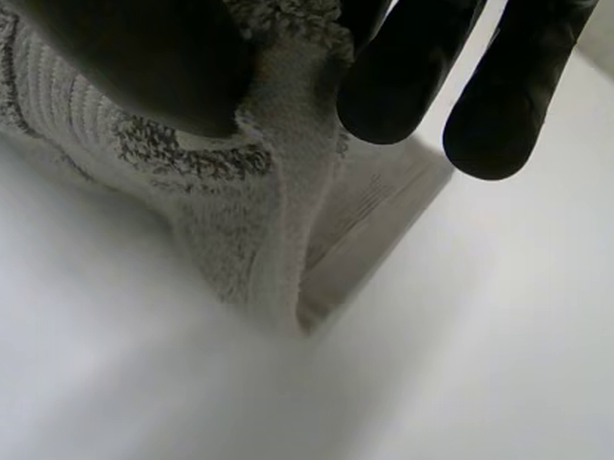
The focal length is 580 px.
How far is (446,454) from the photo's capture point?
26.6 cm

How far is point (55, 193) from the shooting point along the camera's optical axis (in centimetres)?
26.0

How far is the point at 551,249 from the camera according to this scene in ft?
1.236

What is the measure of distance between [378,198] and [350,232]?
0.109 feet

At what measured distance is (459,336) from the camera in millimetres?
305

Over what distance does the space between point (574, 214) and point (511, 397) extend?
17.5 cm

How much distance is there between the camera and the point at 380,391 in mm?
270

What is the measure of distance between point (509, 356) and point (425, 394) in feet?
0.201

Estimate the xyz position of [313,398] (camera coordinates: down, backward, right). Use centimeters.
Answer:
(7.2, -25.6, 0.3)

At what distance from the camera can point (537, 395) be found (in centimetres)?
30.4

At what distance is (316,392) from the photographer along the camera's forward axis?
25.8 centimetres

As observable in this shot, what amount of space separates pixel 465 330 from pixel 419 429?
2.49 inches

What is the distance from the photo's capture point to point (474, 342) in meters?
0.306

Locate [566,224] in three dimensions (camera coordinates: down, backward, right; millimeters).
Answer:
(-4, -402, 179)

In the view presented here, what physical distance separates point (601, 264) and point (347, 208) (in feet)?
0.623

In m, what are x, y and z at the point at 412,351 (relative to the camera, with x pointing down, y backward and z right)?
(0.059, -0.288, 0.051)

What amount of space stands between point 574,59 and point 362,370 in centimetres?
51.9

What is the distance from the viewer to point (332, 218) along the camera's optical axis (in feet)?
1.038
